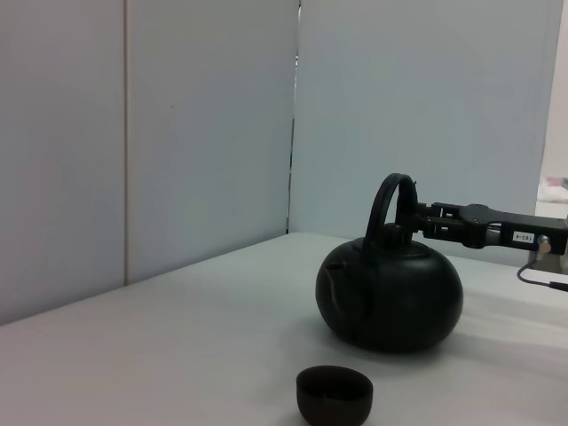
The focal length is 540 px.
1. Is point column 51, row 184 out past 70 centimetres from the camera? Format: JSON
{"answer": false}
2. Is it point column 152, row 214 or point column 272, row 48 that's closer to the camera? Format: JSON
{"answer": "point column 152, row 214"}
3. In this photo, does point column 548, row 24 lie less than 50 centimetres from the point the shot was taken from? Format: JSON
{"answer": false}
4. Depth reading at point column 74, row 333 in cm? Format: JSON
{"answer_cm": 50.1}
